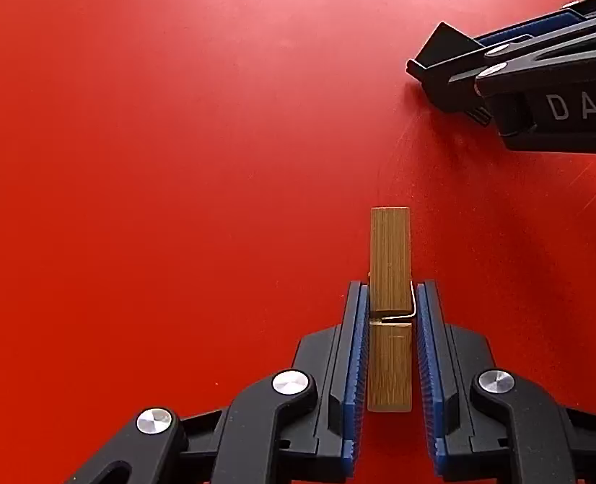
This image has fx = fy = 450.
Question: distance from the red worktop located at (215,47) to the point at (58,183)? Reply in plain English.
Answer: Looks like 0.091 m.

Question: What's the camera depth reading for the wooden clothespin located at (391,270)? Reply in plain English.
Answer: 0.122 m.

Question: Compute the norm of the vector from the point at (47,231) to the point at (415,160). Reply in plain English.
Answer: Roughly 0.144 m.

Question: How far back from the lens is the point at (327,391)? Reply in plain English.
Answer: 0.082 m or so.

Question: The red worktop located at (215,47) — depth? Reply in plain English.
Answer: Around 0.185 m.

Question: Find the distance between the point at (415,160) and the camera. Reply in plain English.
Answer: Depth: 0.150 m.

